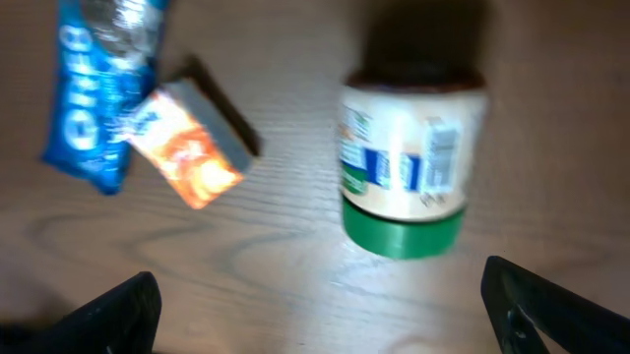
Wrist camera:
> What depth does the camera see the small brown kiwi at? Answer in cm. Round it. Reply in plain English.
I don't see the small brown kiwi anywhere in the frame.
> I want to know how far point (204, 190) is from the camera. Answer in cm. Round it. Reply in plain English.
The camera is 21 cm from point (204, 190).
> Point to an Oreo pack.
(98, 93)
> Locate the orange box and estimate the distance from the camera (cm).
(187, 147), 20 cm
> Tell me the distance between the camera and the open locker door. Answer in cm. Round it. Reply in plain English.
I can't answer that: there isn't an open locker door in the photo.
